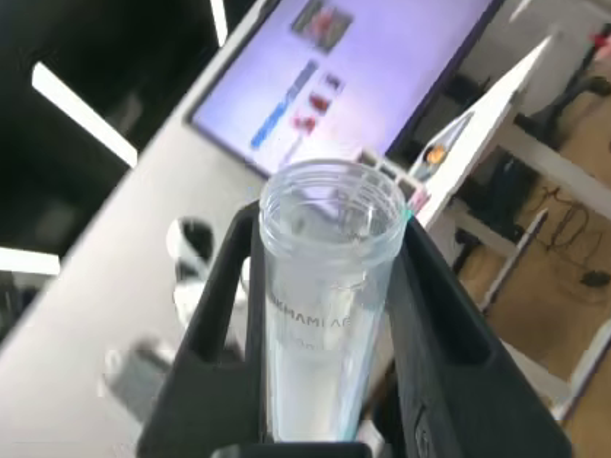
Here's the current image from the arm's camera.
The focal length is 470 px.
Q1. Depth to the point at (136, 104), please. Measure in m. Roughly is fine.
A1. 4.86 metres.

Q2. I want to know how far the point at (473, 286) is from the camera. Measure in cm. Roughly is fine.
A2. 275 centimetres.

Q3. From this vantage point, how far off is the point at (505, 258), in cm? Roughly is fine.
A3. 260 centimetres.

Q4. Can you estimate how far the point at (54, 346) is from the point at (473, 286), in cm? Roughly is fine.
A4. 264 centimetres.

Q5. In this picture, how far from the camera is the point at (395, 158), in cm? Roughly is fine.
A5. 285 centimetres.

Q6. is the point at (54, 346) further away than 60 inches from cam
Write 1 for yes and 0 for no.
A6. 1

